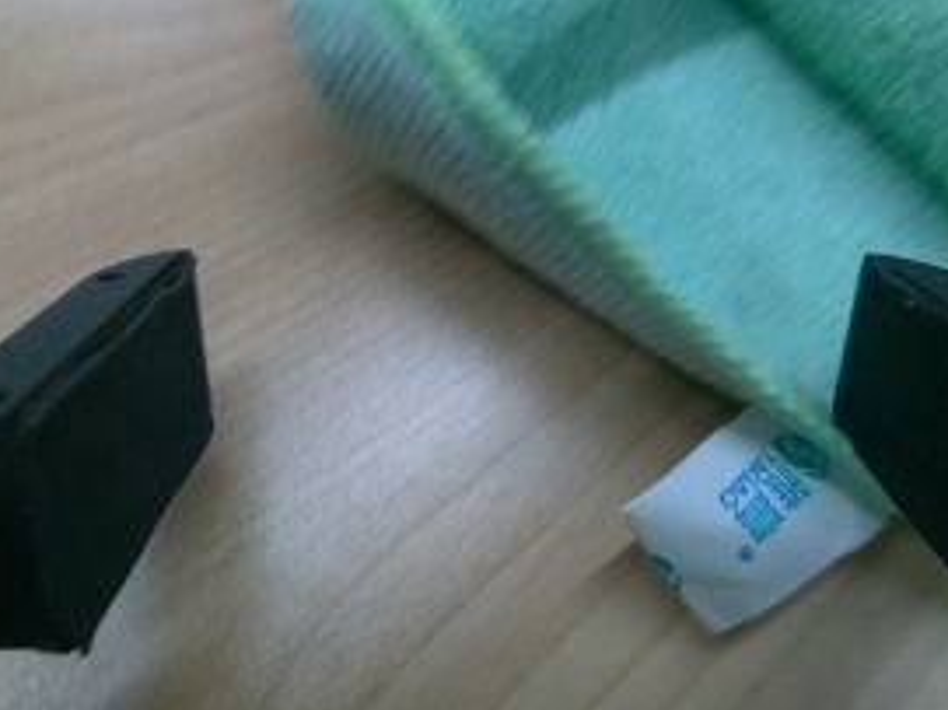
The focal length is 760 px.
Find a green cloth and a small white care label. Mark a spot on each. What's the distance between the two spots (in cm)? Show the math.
Green cloth: at (718, 82), depth ≈ 13.0 cm
Small white care label: at (750, 519), depth ≈ 10.1 cm
Difference in the image plane ≈ 6.7 cm
Depth difference = 13.0 − 10.1 = 2.9 cm
Straight-line distance = √(difference in the image plane² + depth difference²) = √(6.7² + 2.9²) = 7.3 cm
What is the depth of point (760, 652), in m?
0.099
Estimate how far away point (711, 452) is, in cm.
10.4
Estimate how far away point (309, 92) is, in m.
0.135
